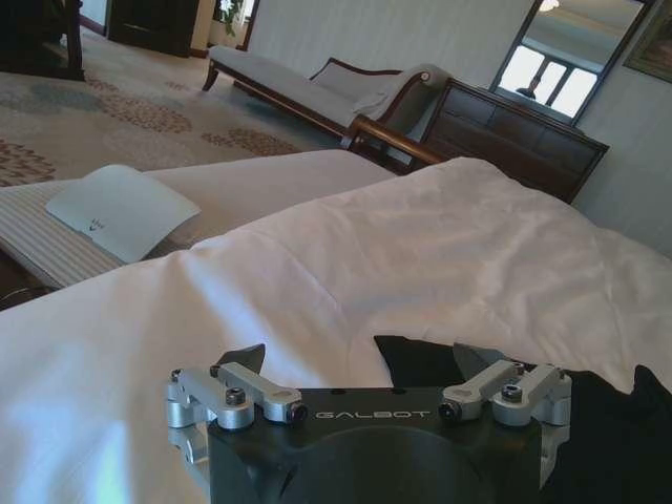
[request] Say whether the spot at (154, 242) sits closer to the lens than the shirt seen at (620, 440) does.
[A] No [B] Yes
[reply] A
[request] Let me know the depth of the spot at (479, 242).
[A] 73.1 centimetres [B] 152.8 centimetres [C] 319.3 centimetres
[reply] A
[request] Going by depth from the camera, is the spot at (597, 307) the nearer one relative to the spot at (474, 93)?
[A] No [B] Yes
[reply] B
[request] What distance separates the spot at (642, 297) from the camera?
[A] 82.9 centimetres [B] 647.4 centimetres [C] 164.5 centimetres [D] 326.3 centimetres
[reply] A
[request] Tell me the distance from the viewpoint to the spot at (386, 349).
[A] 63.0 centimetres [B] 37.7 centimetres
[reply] B
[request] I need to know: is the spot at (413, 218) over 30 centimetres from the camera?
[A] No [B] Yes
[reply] B
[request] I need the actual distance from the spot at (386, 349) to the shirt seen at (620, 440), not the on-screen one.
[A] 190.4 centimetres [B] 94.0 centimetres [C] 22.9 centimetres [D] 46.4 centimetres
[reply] C
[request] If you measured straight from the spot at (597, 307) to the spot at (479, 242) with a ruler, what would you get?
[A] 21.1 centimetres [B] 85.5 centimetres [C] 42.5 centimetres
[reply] A
